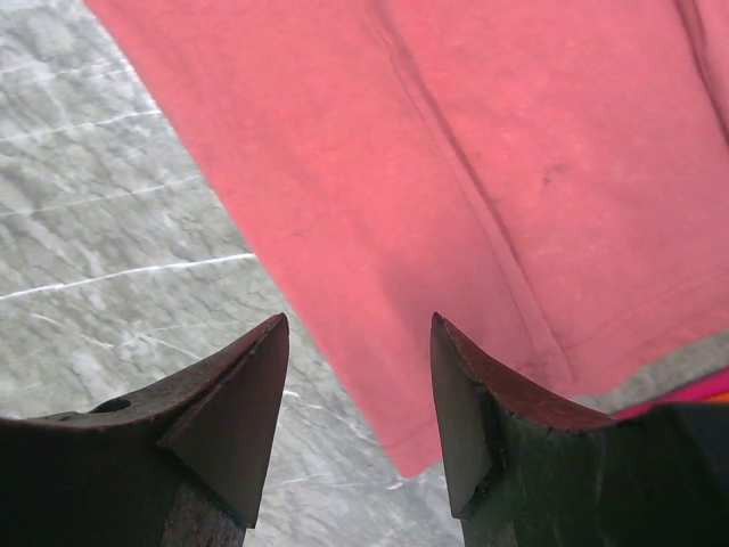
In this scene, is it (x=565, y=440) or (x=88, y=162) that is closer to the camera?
(x=565, y=440)

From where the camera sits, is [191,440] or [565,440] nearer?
[565,440]

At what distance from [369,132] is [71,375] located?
215 millimetres

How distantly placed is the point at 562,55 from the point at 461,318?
0.13 meters

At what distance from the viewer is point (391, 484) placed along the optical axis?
0.27 metres

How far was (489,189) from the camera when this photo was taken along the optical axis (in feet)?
0.69

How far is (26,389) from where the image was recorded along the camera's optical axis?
0.840ft

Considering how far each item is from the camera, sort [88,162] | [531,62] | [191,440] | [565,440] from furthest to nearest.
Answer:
[88,162] → [531,62] → [191,440] → [565,440]

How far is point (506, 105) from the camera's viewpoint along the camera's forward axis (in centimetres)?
20.0

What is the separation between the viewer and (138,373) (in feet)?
0.82

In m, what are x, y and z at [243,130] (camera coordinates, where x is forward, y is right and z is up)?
(0.206, -0.060, 0.065)

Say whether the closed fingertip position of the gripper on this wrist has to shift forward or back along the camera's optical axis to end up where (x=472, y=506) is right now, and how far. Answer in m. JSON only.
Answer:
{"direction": "back", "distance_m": 0.064}

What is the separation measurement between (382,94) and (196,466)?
171mm

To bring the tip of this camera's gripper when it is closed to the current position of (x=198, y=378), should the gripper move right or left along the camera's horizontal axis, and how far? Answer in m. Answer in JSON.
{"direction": "left", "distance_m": 0.030}

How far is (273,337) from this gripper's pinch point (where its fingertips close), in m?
0.03

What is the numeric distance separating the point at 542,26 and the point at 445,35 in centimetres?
4.1

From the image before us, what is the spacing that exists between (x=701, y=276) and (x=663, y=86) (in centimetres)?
9.5

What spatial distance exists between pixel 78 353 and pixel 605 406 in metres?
0.29

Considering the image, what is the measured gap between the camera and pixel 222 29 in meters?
0.19

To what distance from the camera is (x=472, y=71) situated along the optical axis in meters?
0.20

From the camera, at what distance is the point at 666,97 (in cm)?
19.6

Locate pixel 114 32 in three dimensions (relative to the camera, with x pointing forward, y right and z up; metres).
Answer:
(0.195, -0.114, 0.105)

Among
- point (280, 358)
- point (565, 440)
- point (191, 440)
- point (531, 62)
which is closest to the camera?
point (565, 440)

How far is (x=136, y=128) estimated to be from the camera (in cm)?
21.0

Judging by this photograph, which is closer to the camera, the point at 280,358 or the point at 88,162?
the point at 280,358

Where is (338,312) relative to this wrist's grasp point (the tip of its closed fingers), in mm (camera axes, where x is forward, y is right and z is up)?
(83, -13, -3)

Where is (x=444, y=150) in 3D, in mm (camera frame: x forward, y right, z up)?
(206, 33, 55)
